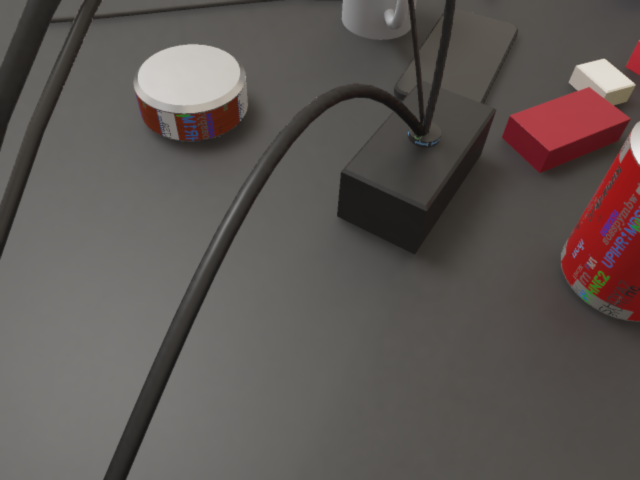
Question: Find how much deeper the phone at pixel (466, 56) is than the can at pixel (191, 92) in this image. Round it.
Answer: Approximately 0.09m.

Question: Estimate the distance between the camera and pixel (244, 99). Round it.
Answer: Approximately 0.45m.

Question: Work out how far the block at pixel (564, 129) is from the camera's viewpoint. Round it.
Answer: Approximately 0.44m.

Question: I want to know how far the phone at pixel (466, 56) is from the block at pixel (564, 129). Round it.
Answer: Approximately 0.13m.

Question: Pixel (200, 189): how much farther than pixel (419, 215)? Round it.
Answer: Approximately 0.06m.

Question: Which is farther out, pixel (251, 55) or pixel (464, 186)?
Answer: Pixel (251, 55).

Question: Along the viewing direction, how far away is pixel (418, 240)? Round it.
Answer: Approximately 0.37m.

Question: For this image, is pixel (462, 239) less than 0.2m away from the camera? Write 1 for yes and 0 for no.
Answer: 0

